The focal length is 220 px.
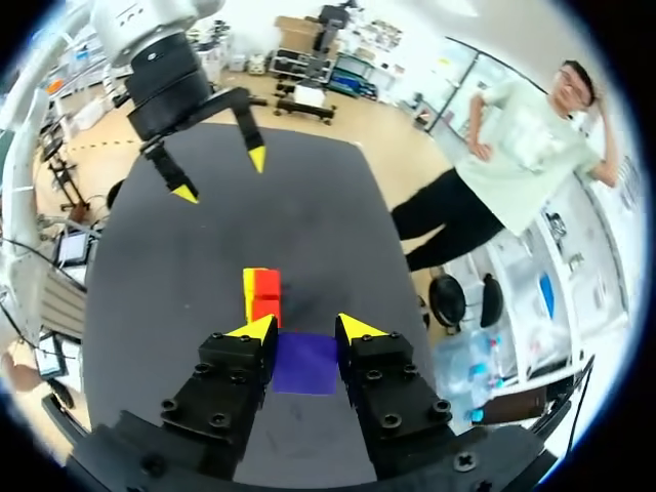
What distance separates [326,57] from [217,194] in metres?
2.17

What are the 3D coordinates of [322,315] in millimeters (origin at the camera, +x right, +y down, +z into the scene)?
(15, 132, 358)

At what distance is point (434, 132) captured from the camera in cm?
318.9

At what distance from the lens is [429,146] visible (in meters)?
2.98

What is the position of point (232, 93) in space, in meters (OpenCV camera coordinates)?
(-0.081, -0.144, 0.168)

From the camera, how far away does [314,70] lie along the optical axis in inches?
68.14

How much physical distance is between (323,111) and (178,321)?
90.48 inches

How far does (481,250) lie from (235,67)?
3781 millimetres

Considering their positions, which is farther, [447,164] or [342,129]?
[447,164]

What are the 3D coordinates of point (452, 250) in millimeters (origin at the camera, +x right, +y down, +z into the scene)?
(609, 52, 811)

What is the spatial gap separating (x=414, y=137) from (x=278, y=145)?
319.3 centimetres

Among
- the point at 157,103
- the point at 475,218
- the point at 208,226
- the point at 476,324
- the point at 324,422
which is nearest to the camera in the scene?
the point at 157,103

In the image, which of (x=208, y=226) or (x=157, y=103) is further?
(x=208, y=226)

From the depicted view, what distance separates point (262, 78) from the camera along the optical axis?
2.53m

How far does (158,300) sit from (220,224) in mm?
185

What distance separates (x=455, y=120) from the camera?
2.67 metres

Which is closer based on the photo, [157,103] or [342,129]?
[157,103]

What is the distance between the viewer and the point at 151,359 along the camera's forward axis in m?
0.22

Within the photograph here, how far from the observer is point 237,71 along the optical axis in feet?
7.96

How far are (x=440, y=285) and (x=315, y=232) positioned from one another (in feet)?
3.05

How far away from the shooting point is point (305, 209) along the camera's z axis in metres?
0.47

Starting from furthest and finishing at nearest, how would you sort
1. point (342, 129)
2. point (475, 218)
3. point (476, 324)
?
point (342, 129) > point (476, 324) > point (475, 218)

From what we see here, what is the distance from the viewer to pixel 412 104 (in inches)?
134.69
